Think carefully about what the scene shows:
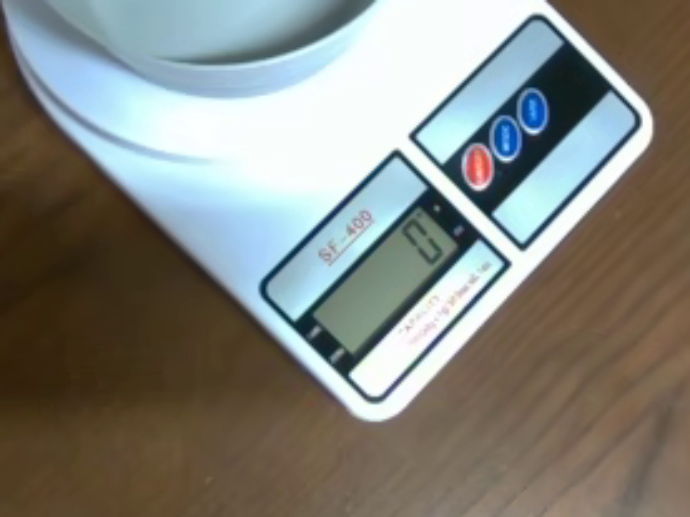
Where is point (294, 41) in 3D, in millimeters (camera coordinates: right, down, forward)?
(-16, -69, 263)

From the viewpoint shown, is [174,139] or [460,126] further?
[460,126]

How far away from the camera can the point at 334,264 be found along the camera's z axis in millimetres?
269

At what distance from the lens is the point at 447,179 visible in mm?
279

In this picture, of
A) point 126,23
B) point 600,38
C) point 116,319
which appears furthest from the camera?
point 600,38

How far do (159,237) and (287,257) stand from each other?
0.052m

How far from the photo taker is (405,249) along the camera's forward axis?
0.273m

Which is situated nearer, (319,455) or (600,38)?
(319,455)

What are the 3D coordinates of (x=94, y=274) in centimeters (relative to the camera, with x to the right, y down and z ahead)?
(-8.7, 0.6, 28.5)

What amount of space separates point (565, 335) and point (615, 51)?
0.113 metres

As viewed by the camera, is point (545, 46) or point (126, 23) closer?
point (126, 23)

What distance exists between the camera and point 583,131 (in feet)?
0.944

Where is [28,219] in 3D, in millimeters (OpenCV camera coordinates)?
(-111, -13, 289)

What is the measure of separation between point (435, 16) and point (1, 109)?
6.27 inches

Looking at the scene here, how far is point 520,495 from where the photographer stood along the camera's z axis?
0.273 m

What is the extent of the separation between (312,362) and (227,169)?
70mm

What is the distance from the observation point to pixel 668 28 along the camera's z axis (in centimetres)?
31.7

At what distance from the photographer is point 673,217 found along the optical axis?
299 millimetres

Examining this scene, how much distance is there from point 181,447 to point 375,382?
0.069m

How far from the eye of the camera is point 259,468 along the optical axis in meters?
0.272

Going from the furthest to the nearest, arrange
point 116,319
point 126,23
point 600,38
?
1. point 600,38
2. point 116,319
3. point 126,23

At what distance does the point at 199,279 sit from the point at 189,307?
0.010 m

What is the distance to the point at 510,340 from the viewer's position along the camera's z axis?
0.286m
